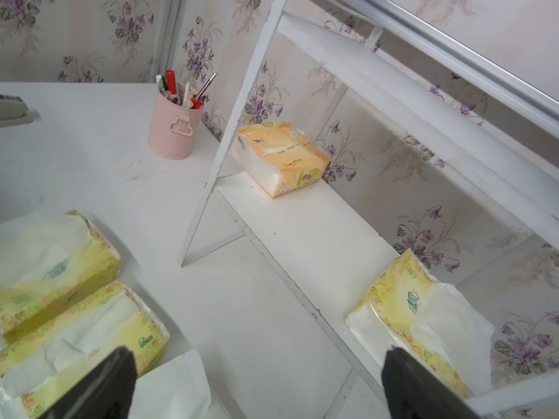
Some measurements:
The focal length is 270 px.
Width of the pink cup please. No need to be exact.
It's about 9 centimeters across.

